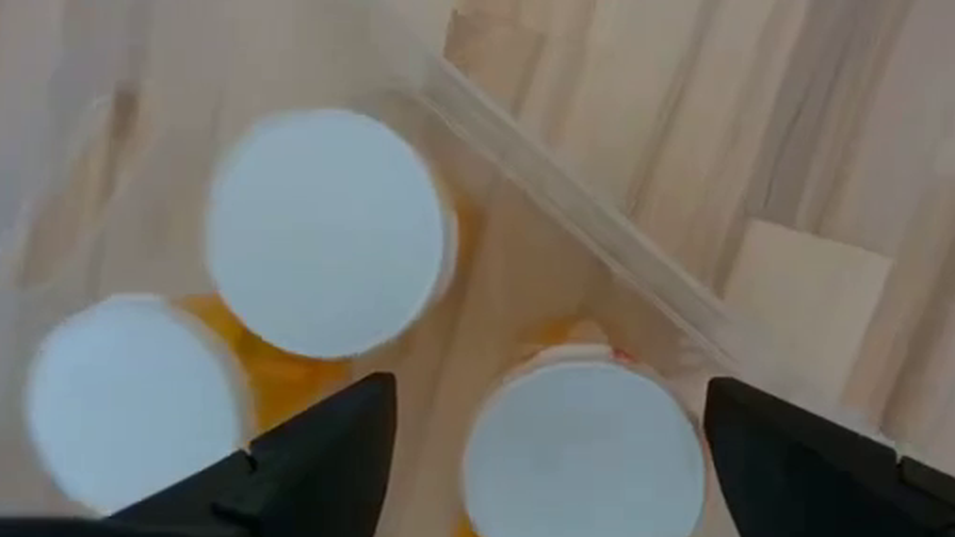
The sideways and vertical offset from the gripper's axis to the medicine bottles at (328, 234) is 1.6 inches left and 1.2 inches up.
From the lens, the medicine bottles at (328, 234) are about 4.2 inches away.
